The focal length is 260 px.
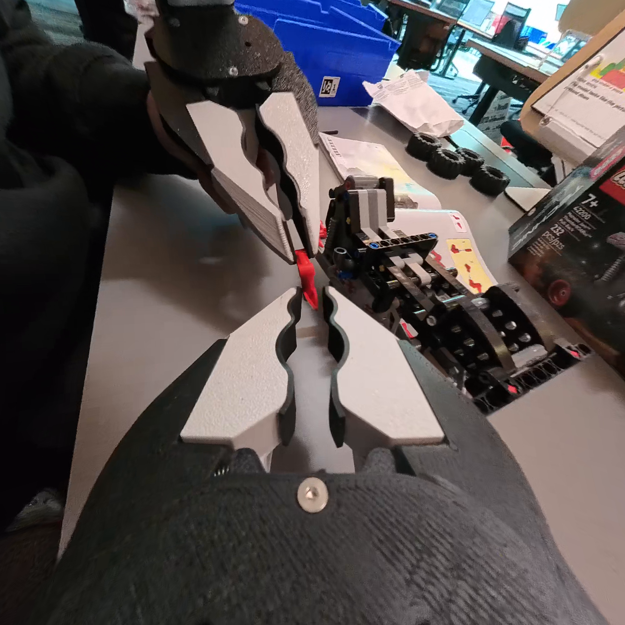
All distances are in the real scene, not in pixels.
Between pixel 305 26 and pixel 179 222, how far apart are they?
0.370m

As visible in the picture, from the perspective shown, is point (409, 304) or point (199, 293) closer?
point (409, 304)

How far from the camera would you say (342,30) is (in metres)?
0.560

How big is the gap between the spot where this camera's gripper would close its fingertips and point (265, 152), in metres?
0.108

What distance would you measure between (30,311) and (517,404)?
343 millimetres

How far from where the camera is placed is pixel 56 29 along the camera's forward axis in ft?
6.792

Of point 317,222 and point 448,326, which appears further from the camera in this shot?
point 317,222

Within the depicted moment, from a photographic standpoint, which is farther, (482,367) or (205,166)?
(205,166)

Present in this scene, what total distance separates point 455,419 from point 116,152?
1.060ft

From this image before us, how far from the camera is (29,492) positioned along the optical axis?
156mm

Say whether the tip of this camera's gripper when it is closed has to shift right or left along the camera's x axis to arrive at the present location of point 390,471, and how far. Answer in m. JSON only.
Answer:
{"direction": "right", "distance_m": 0.017}

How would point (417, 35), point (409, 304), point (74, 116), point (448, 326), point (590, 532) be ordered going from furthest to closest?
1. point (417, 35)
2. point (74, 116)
3. point (590, 532)
4. point (409, 304)
5. point (448, 326)

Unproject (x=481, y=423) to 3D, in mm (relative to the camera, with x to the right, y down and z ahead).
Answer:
(43, 28, 67)

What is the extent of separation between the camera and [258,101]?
0.545 ft

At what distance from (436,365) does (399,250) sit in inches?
2.87

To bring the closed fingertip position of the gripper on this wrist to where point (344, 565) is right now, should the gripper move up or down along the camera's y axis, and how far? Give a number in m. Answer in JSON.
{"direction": "down", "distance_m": 0.054}

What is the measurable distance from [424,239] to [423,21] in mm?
3989

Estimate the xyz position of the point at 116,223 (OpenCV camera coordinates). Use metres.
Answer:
(-0.167, -0.075, 0.222)

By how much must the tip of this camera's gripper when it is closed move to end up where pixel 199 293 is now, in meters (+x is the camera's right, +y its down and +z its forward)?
(-0.088, 0.000, 0.050)

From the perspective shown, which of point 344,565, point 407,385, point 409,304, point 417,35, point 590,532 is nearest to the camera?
point 344,565

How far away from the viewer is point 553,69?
1.475 meters

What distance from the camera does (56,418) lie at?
0.170 meters

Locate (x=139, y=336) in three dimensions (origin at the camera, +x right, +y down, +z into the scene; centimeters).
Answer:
(-11.5, 1.6, 17.3)

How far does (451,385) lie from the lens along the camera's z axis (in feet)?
0.253

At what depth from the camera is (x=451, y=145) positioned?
56.3cm

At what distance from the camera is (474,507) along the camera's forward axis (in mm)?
51

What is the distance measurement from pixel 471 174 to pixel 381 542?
1.905 ft
